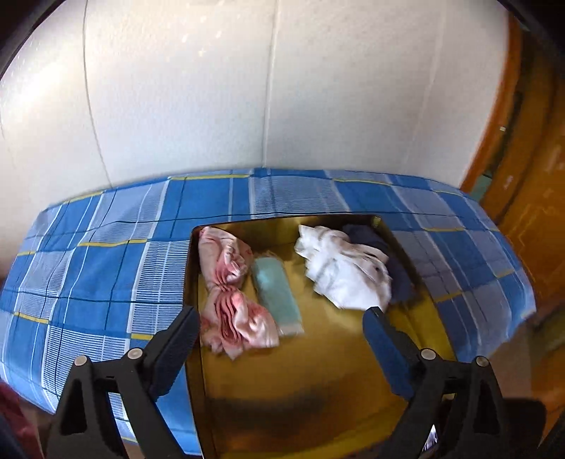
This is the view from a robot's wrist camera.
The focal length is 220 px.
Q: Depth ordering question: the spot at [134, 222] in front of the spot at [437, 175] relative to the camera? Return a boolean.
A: true
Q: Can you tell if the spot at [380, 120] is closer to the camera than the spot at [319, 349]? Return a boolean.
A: false
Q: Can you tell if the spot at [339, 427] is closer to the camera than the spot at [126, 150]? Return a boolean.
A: true
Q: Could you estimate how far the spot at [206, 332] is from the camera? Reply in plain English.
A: It's about 19.3 cm away.
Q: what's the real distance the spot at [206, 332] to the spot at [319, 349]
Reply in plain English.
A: It comes to 12.6 cm.
